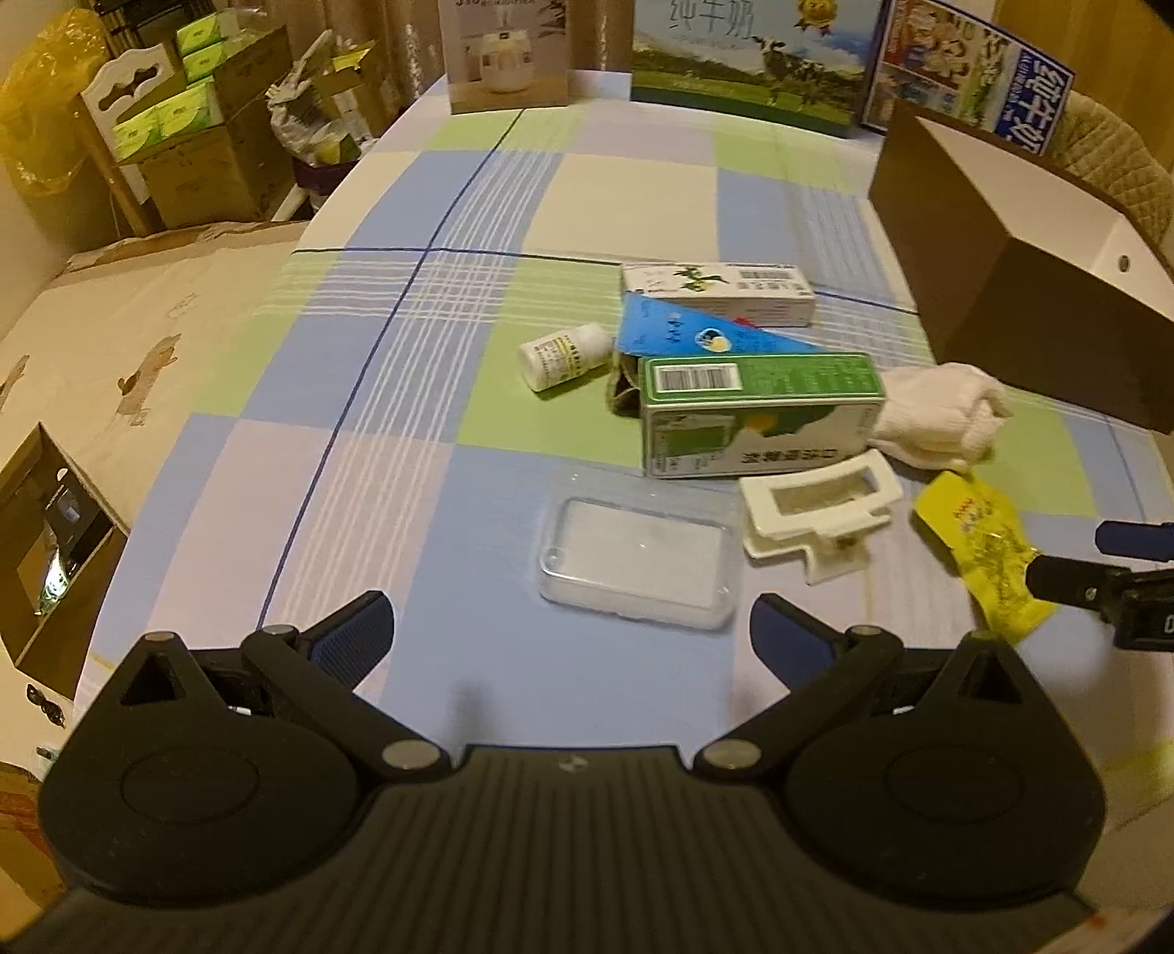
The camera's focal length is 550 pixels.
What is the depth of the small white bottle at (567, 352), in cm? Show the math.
Actual size ≈ 2.8 cm
Edge pixels: (559, 330), (577, 378)
Size in the image = √((577 − 559)² + (378 − 330)²) = 51 px
Distance from the camera = focal length × actual size ÷ size in the image = 550 × 2.8 ÷ 51 = 30.2 cm
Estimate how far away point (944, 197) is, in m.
0.297
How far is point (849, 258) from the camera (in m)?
0.387
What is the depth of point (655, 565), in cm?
24.8
